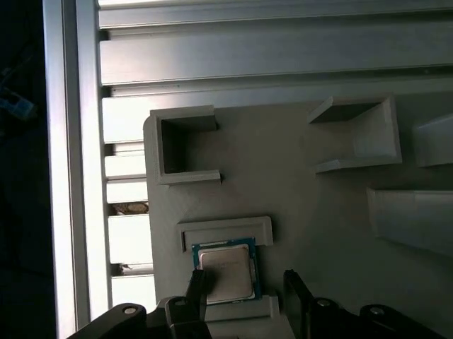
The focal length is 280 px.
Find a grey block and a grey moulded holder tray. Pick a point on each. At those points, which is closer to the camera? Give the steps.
Grey block: pixel (433, 137), depth ≈ 16.9 cm
Grey moulded holder tray: pixel (411, 218), depth ≈ 14.3 cm
Compare the depths: 14.3 < 16.9
Answer: grey moulded holder tray
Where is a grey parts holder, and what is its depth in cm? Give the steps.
Position in the image: (371, 145)
Edges: (349, 98), (358, 167)
Size in pixels = √((358 − 349)² + (167 − 98)²) = 70 px
Real size ≈ 3.6 cm
Depth = focal length × real size ÷ size in pixels = 280 × 3.6 ÷ 70 = 14.4 cm
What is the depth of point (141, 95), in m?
0.190
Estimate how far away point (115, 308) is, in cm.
10.1
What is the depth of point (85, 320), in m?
0.181
